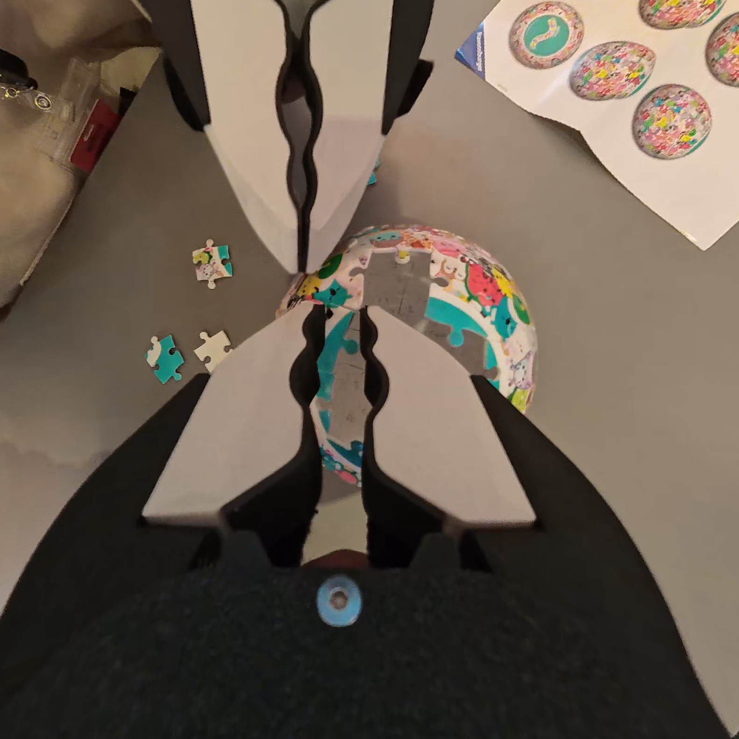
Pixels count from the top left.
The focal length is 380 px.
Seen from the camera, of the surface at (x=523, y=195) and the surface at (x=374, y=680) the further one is the surface at (x=523, y=195).
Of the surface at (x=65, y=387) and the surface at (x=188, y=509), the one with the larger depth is the surface at (x=65, y=387).
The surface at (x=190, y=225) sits 27.7 cm from the camera.
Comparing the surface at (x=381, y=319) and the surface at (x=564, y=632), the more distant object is the surface at (x=381, y=319).
